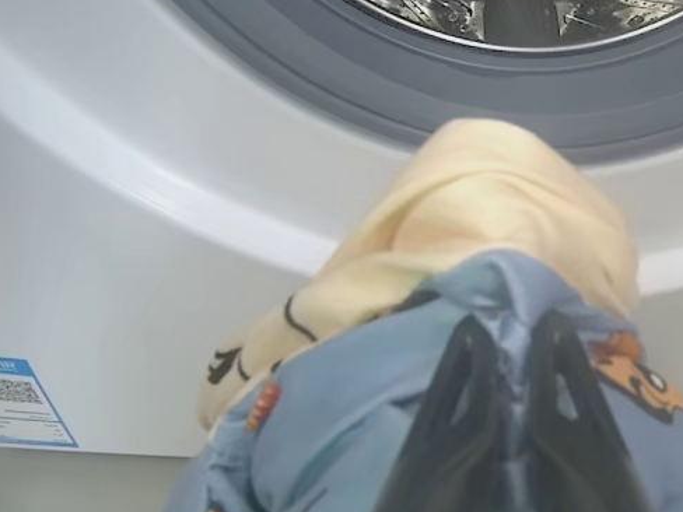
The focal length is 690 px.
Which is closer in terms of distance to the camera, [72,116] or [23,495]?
[72,116]

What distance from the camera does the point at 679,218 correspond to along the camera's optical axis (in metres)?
0.31

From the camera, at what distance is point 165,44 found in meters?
0.27

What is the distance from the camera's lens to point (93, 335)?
1.286 ft

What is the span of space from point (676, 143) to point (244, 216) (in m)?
0.20

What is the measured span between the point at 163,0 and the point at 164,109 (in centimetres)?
4.8

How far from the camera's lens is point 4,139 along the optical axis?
29.1 cm

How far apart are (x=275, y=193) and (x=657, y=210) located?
17.7 cm

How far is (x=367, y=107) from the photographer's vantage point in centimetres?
28.1

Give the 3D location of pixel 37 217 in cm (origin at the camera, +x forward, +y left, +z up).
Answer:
(32.4, 12.2, 1.7)

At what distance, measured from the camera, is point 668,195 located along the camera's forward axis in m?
0.30

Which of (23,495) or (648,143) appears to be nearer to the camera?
(648,143)

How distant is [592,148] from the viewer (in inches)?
11.22

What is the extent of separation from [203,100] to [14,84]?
63 millimetres

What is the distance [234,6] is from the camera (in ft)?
0.83

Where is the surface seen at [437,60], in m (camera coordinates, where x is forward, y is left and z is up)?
(0.298, -0.041, 0.086)

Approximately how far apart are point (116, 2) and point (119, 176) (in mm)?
74

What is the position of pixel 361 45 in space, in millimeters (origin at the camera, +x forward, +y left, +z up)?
(284, -8, 86)

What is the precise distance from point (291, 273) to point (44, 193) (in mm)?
103

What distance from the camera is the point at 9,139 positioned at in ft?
0.95
